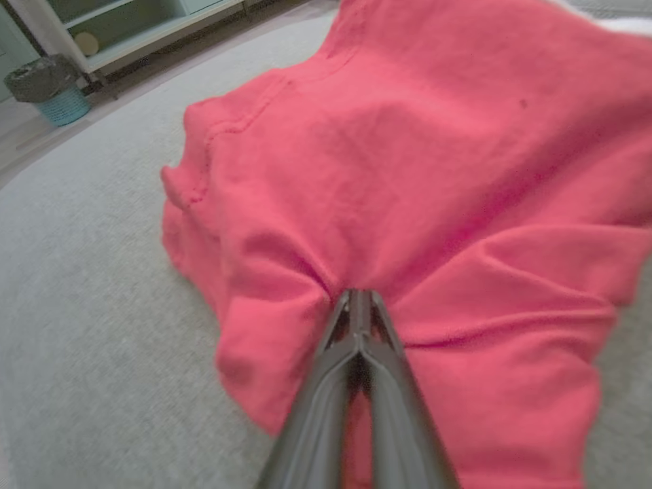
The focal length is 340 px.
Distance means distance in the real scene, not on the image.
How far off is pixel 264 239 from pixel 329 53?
100 millimetres

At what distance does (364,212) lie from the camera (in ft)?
0.372

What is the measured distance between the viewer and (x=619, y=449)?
0.065 meters

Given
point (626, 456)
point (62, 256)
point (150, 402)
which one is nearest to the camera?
point (626, 456)

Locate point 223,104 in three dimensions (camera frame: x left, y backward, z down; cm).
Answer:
(4.3, -15.1, -5.9)

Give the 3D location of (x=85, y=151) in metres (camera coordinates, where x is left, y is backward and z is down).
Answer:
(0.206, -0.309, -0.080)

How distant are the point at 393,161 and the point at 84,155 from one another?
29.7 cm

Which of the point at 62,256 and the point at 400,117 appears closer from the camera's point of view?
the point at 400,117

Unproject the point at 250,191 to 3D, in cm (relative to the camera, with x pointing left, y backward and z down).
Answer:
(2.6, -11.9, -1.8)

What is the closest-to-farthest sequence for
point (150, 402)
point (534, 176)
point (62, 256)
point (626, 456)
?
point (626, 456), point (534, 176), point (150, 402), point (62, 256)

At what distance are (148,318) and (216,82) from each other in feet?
0.816

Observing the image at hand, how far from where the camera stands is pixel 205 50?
6.373ft

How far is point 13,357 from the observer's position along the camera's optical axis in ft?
0.592

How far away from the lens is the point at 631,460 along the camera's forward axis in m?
0.063

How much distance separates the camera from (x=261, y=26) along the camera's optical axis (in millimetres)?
1994

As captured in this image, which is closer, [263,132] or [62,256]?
[263,132]

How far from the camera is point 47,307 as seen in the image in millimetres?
188

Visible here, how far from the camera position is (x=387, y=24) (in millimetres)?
138

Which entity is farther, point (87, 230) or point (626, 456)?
point (87, 230)

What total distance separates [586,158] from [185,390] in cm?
15.1

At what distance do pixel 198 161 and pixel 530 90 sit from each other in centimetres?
12.5

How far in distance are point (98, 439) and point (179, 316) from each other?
0.053 metres

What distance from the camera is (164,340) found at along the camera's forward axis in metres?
0.137
